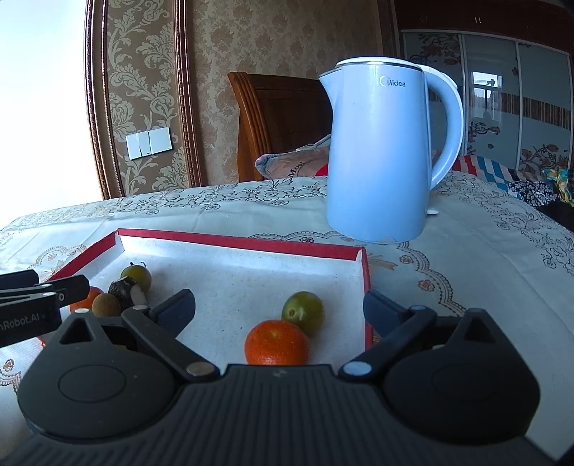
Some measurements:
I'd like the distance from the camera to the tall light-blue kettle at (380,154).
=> I'd say 29.6 centimeters.
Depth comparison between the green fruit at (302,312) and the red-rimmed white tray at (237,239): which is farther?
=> Probably the red-rimmed white tray.
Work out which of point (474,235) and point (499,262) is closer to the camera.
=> Point (499,262) is closer.
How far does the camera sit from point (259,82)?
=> It's 115.3 centimeters away.
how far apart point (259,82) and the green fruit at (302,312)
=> My estimate is 123.1 centimeters.
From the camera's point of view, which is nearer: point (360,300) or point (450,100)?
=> Closer: point (360,300)
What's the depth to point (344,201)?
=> Close to 34.1 centimeters.
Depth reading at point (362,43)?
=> It's roughly 185.8 centimeters from the lens.
